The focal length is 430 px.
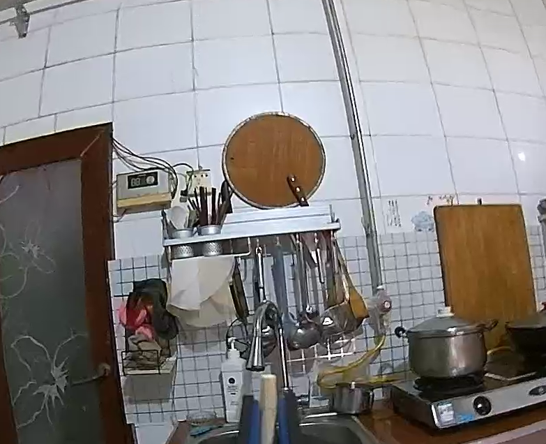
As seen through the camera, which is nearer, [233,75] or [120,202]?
[120,202]

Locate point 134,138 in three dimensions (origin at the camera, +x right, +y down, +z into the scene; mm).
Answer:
(-514, -327, 1551)

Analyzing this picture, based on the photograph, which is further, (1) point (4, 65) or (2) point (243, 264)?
(1) point (4, 65)

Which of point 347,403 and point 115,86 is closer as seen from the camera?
point 347,403

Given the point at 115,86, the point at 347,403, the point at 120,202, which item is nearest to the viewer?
the point at 347,403

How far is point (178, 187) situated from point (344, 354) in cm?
81.7

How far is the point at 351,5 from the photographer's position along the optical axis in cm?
175.1

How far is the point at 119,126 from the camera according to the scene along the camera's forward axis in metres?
1.559

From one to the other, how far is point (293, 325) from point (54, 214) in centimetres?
98.2

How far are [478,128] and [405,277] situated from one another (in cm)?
74.8

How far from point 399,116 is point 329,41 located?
0.430m

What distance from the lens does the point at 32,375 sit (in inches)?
54.02

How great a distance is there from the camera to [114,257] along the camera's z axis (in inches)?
57.36

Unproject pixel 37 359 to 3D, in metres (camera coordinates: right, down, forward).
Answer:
(-0.894, 0.486, 1.387)

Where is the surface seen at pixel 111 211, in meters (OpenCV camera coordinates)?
(-0.581, -0.052, 1.488)

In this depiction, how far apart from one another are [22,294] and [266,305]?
0.939 m

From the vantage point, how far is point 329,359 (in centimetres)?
138.6

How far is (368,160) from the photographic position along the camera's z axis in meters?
1.588

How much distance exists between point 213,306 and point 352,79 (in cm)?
104.3

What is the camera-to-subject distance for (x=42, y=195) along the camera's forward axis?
4.950ft

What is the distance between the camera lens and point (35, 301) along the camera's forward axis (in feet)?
4.685

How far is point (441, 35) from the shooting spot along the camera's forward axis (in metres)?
1.760

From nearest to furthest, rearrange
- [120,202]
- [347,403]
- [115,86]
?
[347,403] → [120,202] → [115,86]
